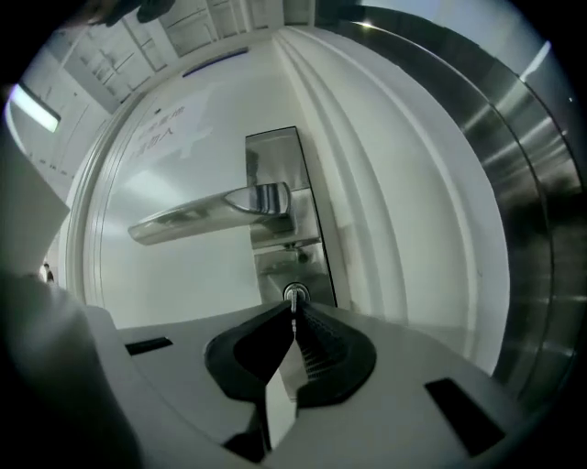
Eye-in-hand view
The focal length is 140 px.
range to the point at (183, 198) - 14cm
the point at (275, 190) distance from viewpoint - 8cm
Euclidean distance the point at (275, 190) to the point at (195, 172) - 15cm
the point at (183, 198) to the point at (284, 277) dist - 15cm
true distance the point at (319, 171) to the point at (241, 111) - 16cm
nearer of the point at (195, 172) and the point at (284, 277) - The point at (284, 277)
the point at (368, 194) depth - 11cm
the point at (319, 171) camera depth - 13cm
